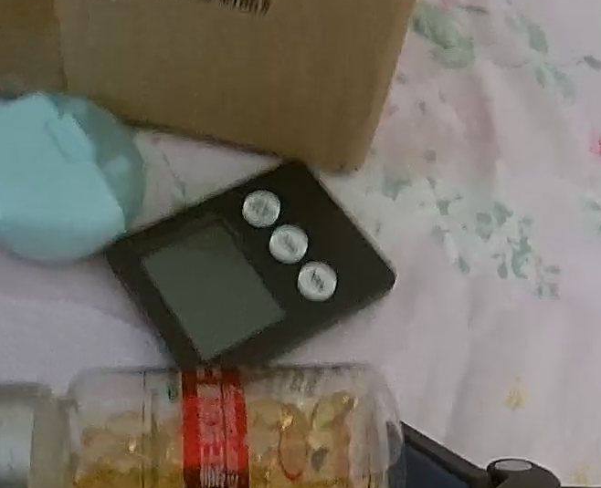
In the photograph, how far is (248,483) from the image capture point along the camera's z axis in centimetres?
11.2

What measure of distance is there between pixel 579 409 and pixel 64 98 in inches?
7.16

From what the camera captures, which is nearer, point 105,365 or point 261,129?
point 105,365

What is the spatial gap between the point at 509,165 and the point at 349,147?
70 mm

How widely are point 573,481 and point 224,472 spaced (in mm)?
116

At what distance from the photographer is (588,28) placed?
0.30 meters

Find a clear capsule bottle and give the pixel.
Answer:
(174, 473)

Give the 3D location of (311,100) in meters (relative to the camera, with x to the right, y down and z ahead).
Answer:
(0.004, -0.040, 0.191)

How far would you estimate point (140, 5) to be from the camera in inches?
6.78

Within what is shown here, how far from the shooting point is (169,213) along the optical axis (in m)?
0.20

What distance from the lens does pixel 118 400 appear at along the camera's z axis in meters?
0.12

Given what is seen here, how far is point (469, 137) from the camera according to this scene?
24.1cm

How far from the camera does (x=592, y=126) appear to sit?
0.856ft

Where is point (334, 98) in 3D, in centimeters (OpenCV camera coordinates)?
(1.0, -4.0, 18.8)

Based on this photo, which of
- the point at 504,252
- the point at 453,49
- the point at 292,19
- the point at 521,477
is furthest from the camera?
the point at 453,49

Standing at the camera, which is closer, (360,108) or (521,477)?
(521,477)

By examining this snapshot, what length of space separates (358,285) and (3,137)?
11.1 cm

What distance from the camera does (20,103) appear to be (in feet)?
0.63
